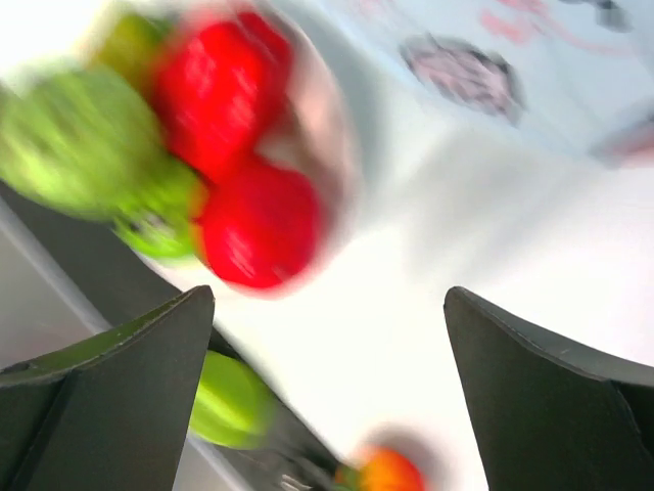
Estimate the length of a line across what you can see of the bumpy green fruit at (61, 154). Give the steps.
True size ≈ 7.0 cm
Edges: (20, 192), (133, 89)
Apparent size = √((133 − 20)² + (192 − 89)²) = 153 px
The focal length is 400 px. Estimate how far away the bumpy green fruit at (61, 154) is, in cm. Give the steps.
Depth = focal length × true size / apparent size = 400 × 7.0 / 153 = 18.3 cm
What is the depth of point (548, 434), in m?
0.08
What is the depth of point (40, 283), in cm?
43.8
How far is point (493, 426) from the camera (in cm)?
10.6
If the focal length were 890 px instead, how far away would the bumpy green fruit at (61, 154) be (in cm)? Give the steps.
Depth = focal length × true size / apparent size = 890 × 7.0 / 153 = 40.7 cm
